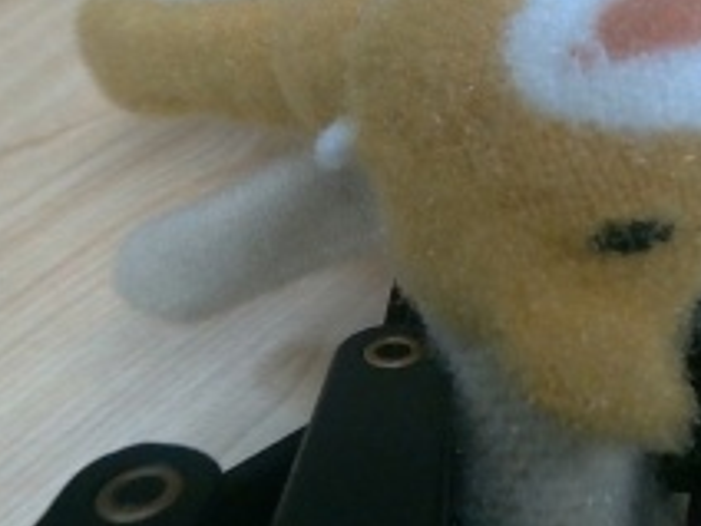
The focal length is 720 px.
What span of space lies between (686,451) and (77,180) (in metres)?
0.156

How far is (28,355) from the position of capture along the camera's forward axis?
0.173m

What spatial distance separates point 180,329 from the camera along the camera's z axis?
16.8 cm

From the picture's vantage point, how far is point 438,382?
0.075 m

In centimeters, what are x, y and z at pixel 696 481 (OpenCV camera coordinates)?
(3.9, 2.5, 7.6)

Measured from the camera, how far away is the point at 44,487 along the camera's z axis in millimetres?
162

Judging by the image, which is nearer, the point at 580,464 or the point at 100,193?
the point at 580,464

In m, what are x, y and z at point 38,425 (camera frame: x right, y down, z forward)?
(-0.064, 0.034, 0.167)

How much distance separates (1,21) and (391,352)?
0.581ft

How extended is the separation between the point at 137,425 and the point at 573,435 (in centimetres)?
11.3

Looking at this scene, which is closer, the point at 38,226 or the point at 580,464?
the point at 580,464

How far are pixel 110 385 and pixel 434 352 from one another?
0.349 feet

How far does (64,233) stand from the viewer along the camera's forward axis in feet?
0.598

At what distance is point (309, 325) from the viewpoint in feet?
0.531

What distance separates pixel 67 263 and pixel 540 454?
13.6 centimetres

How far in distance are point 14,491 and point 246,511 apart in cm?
11.2

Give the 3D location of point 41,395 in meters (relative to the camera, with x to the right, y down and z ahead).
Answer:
(-0.065, 0.028, 0.169)

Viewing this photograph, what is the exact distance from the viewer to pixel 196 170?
0.181 meters

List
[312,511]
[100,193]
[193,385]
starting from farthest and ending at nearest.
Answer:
1. [100,193]
2. [193,385]
3. [312,511]

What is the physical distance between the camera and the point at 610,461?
2.89 inches

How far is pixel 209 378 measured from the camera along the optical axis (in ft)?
0.534

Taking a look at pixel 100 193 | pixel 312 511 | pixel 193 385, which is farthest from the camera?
pixel 100 193
